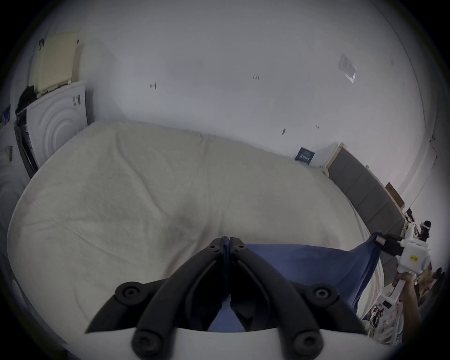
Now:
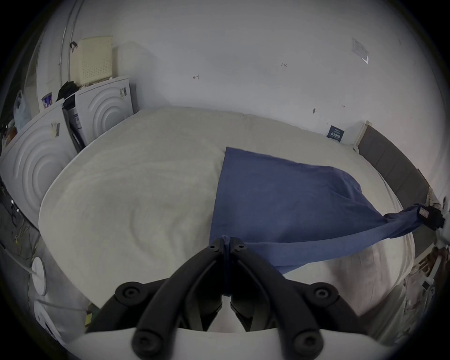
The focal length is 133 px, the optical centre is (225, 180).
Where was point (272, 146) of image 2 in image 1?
[224, 188]
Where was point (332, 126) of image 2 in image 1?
[302, 148]
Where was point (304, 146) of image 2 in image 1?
[265, 182]
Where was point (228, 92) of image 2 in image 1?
[187, 106]
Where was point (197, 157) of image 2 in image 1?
[127, 215]
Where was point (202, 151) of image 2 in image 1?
[134, 205]
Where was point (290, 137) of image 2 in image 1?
[250, 169]
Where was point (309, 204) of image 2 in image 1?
hidden
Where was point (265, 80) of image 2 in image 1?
[231, 94]
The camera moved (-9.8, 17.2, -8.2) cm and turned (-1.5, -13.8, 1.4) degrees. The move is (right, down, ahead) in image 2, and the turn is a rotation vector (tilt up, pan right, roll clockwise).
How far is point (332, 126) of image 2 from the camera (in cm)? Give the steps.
In image 1: (302, 148)
Lens distortion: too large to triangulate
Estimated depth ≈ 88.7 cm
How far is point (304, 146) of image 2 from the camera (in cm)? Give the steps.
In image 1: (265, 182)
Lens distortion: too large to triangulate
Estimated depth ≈ 63.4 cm
